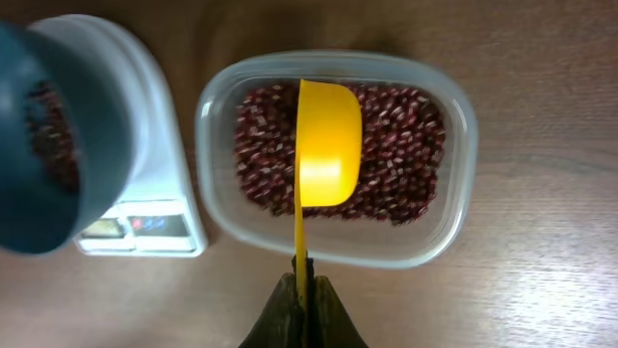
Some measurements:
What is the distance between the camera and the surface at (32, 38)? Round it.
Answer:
I'd estimate 8 in.
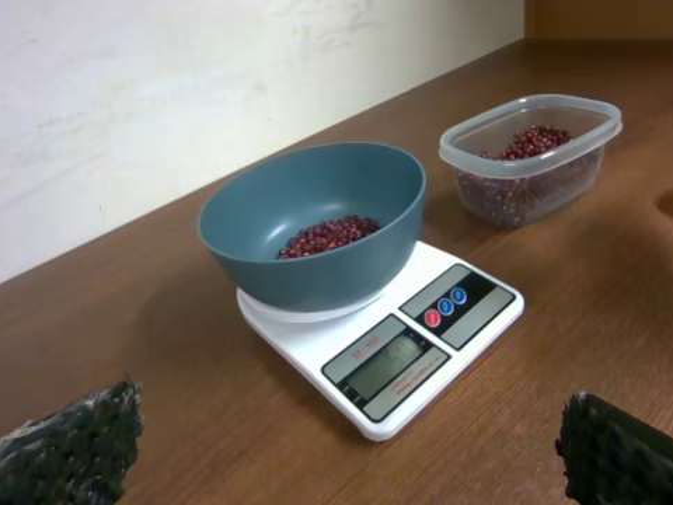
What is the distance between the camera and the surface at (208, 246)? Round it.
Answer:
I'd estimate 12 in.
